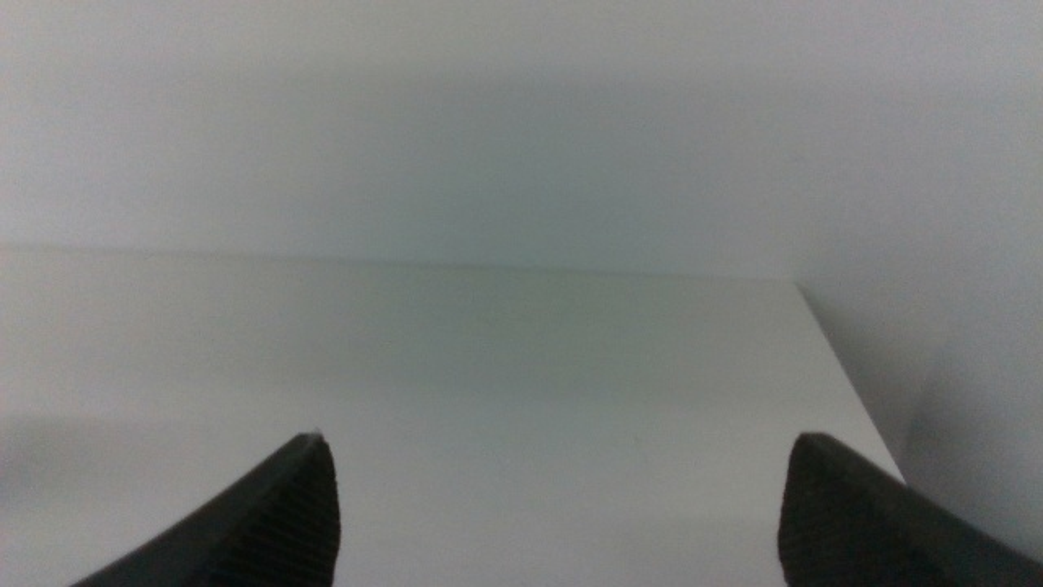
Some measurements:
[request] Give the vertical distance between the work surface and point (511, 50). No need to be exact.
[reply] It's 20 centimeters up.
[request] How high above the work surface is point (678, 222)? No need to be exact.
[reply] Its height is 6 centimeters.
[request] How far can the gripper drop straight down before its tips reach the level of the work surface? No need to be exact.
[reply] The drop is 21 centimeters.
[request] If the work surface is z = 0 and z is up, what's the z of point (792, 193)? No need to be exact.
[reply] It's 9 centimeters up.
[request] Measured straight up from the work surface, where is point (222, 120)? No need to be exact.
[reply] It's 13 centimeters up.
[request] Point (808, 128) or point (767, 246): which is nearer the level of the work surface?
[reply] It's point (767, 246).
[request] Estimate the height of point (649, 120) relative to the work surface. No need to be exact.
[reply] It's 15 centimeters up.
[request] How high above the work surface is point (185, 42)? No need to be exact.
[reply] Its height is 19 centimeters.
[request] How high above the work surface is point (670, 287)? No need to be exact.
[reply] It's 0 centimeters up.
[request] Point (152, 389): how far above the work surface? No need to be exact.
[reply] Its height is 0 centimeters.
